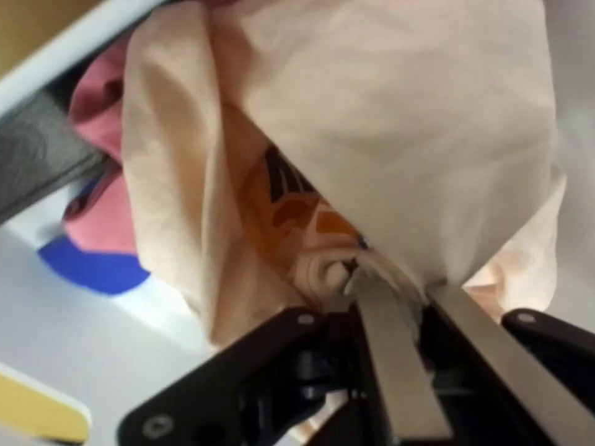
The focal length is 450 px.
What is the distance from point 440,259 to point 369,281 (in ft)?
0.076

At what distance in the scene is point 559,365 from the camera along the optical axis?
0.366 feet

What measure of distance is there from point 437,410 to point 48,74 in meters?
0.235

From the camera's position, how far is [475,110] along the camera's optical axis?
131 millimetres

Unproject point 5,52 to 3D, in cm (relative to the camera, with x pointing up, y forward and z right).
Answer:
(9.5, 25.4, -16.1)

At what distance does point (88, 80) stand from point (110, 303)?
0.205 m

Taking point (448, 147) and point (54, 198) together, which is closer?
point (448, 147)

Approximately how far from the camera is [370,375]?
9.0 centimetres

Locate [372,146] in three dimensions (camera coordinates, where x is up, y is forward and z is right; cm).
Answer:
(2.3, 13.4, 2.2)

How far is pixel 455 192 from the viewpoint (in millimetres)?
133

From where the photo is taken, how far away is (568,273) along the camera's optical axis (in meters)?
0.314

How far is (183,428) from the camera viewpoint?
0.079 m

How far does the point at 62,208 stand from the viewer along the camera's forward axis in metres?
0.313

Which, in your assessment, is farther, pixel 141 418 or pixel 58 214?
pixel 58 214

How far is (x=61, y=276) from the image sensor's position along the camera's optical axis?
0.333 metres

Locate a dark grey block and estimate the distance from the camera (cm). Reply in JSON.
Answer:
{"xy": [6, 164], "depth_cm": 25.6}

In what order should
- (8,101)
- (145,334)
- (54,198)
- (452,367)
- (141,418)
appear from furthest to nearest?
(145,334), (54,198), (8,101), (452,367), (141,418)

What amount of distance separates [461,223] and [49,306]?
0.298m

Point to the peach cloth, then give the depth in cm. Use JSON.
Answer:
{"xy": [393, 123], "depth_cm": 13.2}
